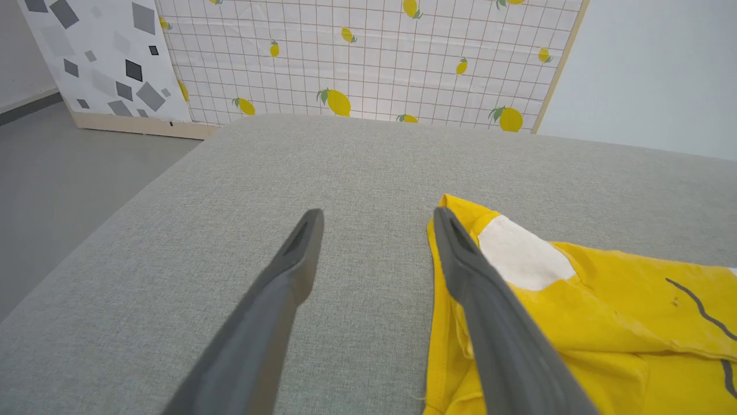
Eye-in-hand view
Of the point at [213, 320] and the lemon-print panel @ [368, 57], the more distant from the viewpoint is the lemon-print panel @ [368, 57].
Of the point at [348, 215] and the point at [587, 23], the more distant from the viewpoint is the point at [587, 23].
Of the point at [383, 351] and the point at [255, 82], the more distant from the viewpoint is the point at [255, 82].
